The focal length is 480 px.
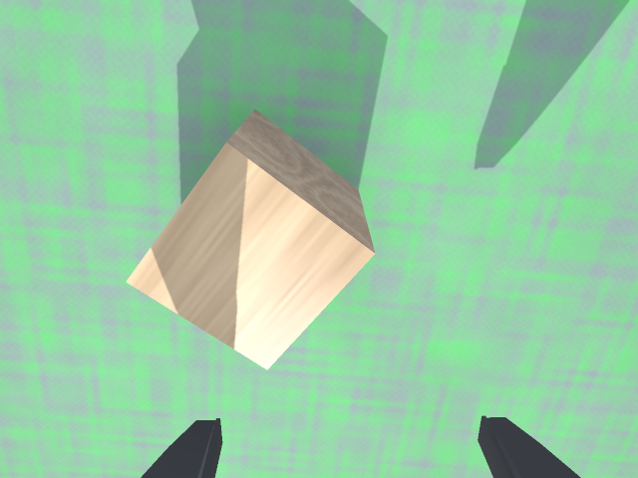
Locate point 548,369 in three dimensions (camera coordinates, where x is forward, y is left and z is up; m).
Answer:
(0.190, -0.091, -0.052)

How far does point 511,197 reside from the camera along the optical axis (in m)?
0.16

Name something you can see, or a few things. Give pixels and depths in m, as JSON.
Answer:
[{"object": "block", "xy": [258, 243], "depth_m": 0.113}]

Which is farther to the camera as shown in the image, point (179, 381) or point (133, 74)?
point (179, 381)

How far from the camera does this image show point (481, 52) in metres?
0.14

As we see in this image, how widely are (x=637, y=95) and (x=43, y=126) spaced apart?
0.614ft

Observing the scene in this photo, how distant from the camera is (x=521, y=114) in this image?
0.496 feet

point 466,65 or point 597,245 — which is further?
point 597,245

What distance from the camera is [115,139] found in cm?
15.4

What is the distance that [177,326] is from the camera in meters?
0.18

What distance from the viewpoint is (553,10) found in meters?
0.14

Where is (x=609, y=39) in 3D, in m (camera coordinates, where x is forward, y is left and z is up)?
(0.143, -0.087, 0.060)

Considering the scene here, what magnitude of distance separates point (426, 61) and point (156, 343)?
14.0cm

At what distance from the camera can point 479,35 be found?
0.14 meters

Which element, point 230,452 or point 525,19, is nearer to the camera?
point 525,19

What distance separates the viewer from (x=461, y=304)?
0.18 metres

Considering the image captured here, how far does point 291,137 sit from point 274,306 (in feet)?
0.20

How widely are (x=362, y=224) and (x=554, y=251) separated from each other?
0.08 meters
